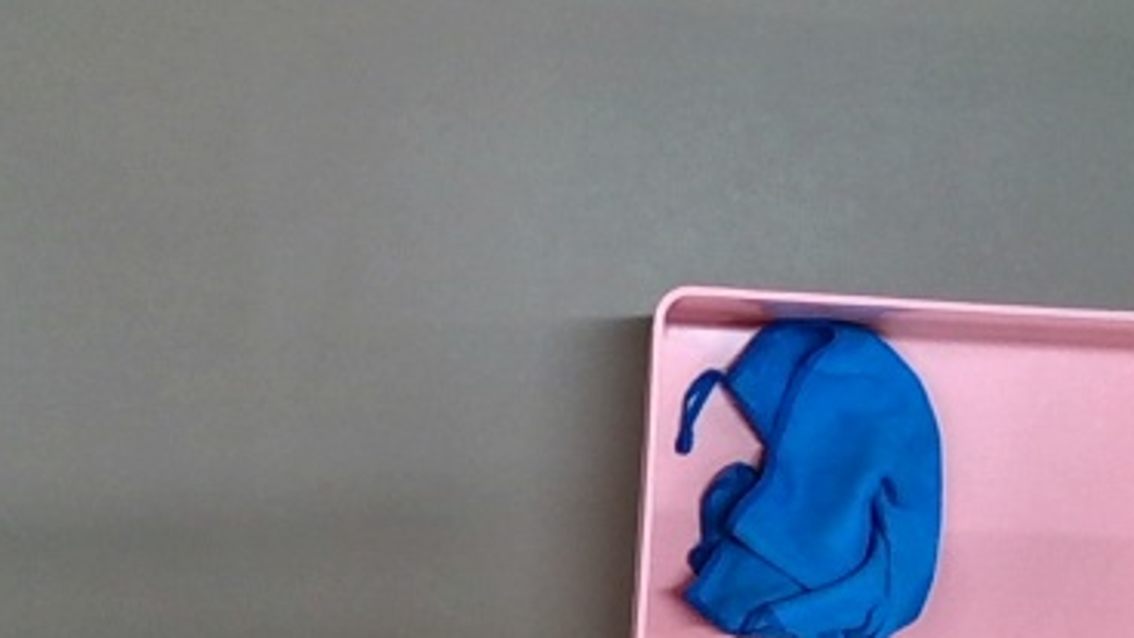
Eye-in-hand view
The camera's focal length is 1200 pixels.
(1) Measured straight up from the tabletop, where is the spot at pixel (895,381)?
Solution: 1.9cm
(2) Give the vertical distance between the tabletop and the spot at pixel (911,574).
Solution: 4.2cm
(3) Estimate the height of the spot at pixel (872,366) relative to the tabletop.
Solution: 1.7cm
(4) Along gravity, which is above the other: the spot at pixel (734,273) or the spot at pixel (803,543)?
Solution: the spot at pixel (803,543)
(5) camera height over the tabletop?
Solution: 62.2cm
